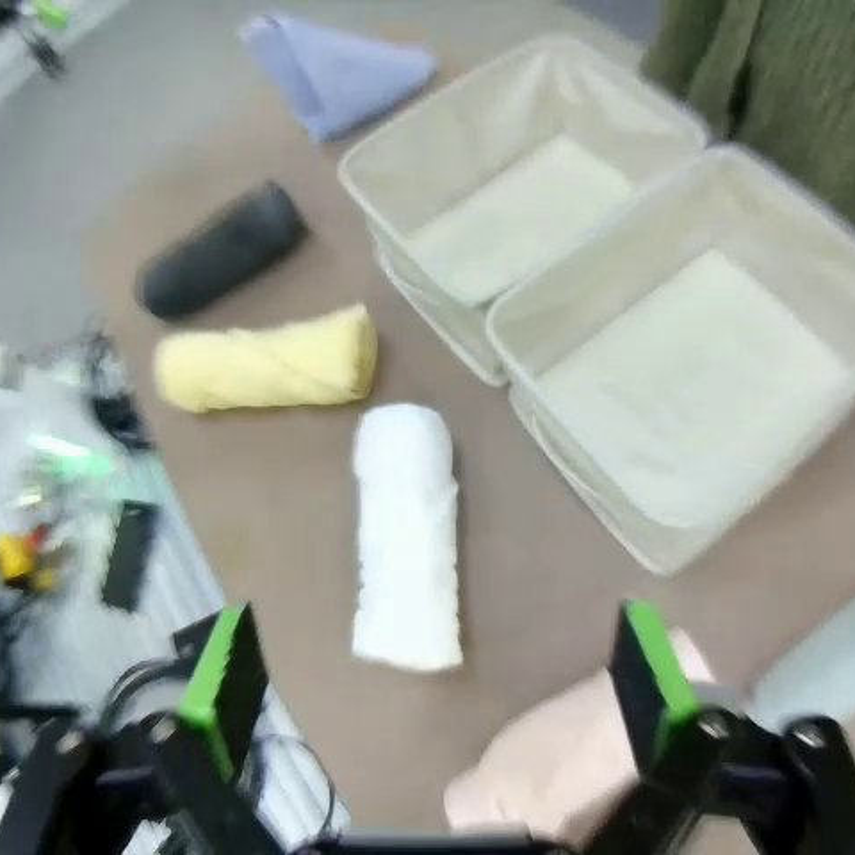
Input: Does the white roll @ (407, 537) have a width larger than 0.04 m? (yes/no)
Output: yes
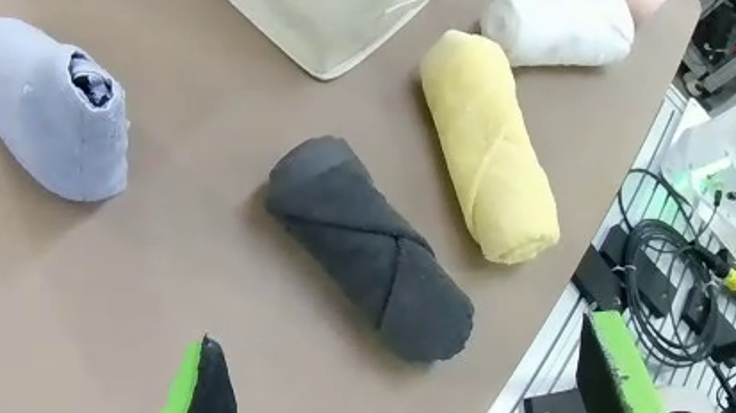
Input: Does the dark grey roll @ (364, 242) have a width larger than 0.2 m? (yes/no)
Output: no
